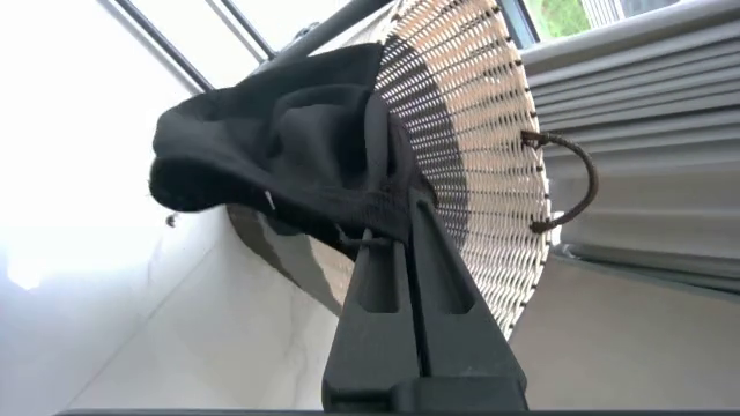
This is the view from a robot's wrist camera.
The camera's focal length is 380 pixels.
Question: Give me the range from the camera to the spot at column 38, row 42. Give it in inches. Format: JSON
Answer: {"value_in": 22}

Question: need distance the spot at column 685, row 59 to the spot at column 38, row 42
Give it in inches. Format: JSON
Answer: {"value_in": 45}

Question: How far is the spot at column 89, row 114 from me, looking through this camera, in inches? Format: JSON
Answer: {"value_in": 23}

